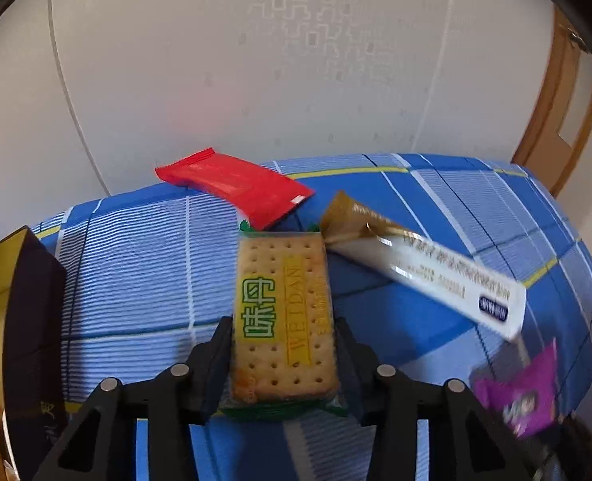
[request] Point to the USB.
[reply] no USB in view
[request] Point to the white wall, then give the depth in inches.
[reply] (287, 78), 7.6 inches
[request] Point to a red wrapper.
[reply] (235, 188)
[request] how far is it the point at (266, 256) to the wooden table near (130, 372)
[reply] no wooden table in view
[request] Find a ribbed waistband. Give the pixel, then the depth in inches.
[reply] not found
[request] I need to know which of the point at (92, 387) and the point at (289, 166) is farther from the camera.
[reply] the point at (289, 166)
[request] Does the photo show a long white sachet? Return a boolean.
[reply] true
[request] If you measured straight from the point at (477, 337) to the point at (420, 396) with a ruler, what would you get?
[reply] around 3.9 inches
